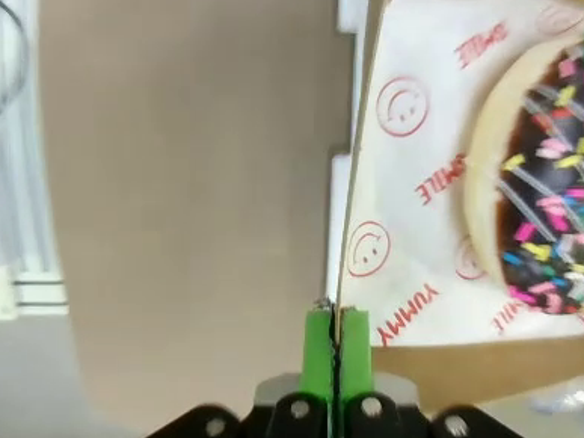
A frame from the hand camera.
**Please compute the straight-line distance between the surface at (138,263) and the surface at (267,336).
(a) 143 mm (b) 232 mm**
a

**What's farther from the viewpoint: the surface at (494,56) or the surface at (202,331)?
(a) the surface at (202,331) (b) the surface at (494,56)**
a

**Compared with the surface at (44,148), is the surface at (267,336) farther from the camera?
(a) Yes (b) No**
a

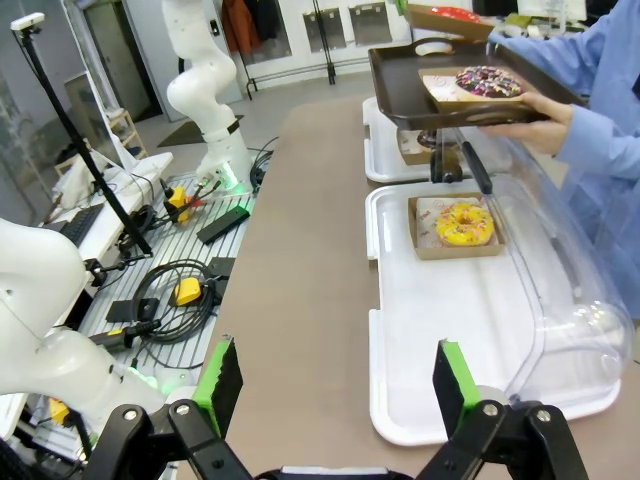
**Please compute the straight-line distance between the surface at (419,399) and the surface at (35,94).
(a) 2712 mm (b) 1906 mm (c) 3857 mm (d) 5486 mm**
c

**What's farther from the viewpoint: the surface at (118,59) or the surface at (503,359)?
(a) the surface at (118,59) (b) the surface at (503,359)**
a

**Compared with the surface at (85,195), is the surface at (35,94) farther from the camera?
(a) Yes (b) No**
a

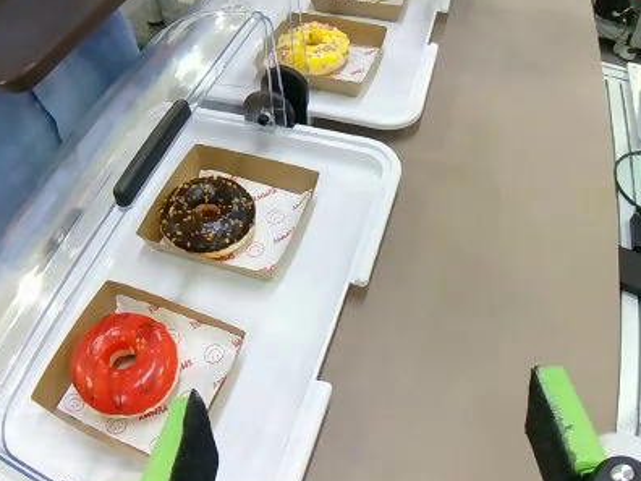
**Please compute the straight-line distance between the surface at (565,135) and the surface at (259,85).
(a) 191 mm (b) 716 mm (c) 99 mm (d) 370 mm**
d

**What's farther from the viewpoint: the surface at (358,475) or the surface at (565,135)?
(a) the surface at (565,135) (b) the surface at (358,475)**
a

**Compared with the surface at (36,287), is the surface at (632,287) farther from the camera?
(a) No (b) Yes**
b

